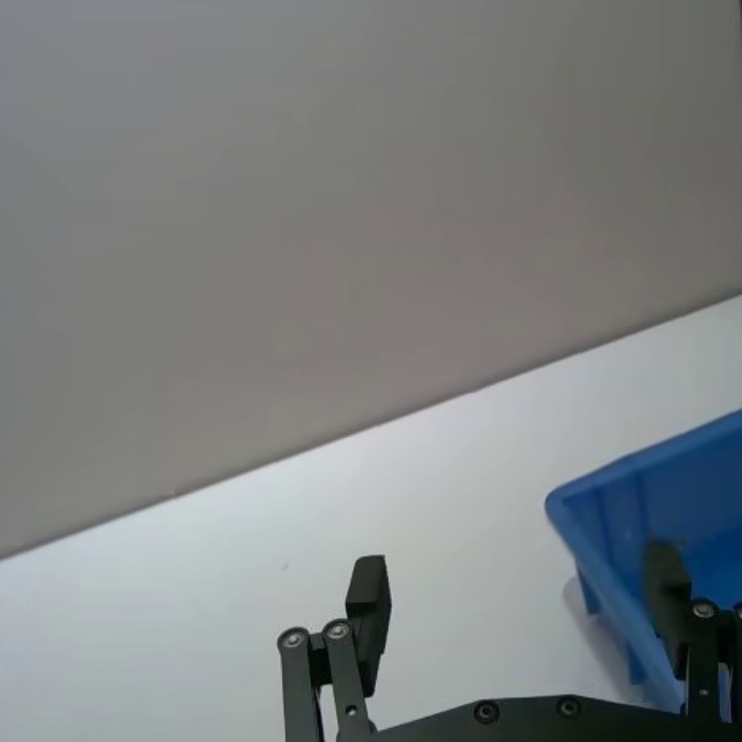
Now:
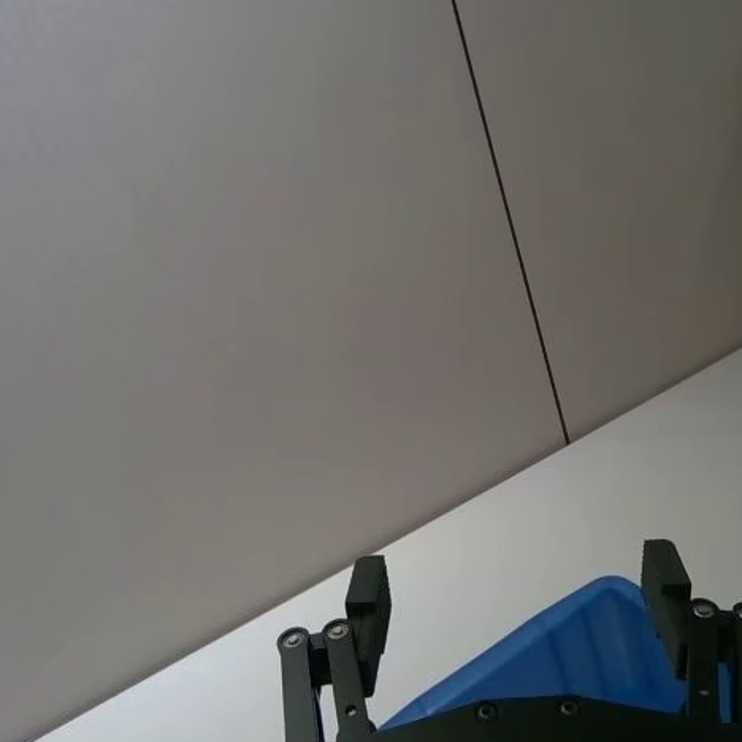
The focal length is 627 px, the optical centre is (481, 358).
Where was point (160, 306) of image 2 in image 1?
[395, 94]
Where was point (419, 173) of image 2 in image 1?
out of view
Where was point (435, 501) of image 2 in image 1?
[618, 323]
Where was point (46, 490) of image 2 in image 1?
[292, 255]
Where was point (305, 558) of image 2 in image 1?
[494, 355]
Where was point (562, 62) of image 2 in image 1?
out of view
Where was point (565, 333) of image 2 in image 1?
out of view
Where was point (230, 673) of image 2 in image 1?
[430, 435]
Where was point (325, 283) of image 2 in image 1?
[546, 85]
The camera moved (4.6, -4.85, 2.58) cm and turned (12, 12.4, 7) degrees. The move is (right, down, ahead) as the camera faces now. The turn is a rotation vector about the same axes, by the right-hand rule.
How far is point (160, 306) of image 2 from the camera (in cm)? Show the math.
Match in image 1: (395, 94)
Lens distortion: small
With the camera's turn undone = (395, 94) rotated by (-12, -12.4, -7) degrees = (236, 248)
Disparity in x = 236 - 160 = 76 px
Pixels from centre = 236 - 481 = -245 px
Depth = (focal length * move right - pixels from centre * move ahead) / disparity = (627 * 4.6 - (-245) * 2.58) / 76 = (2884.2 - (-632.1)) / 76 = 3516.3 / 76 = 46.3 cm
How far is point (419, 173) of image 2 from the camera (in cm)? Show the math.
Match in image 1: out of view, so can't triangulate
Estimated depth ~ 54.7 cm
